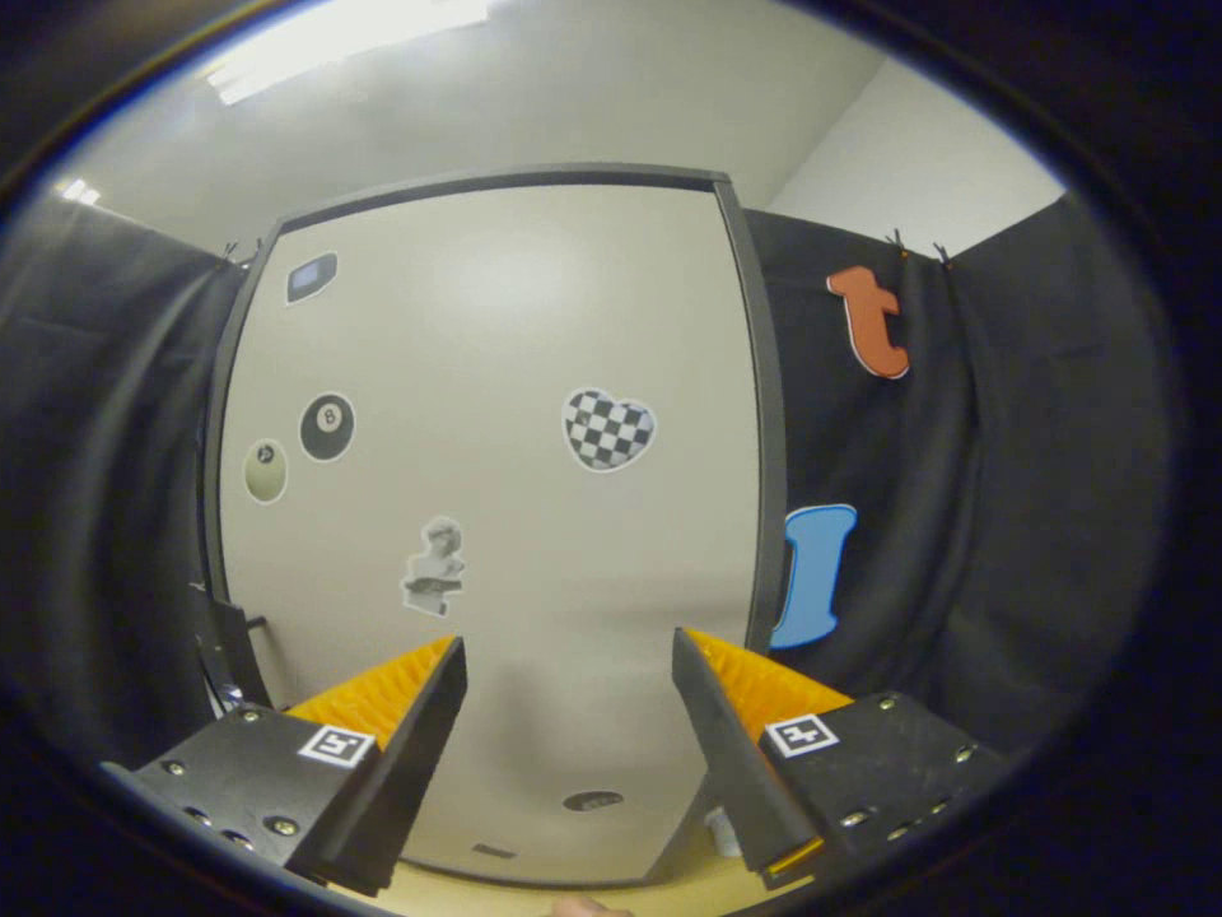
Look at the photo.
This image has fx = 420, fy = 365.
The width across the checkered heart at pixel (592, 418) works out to 46 millimetres.
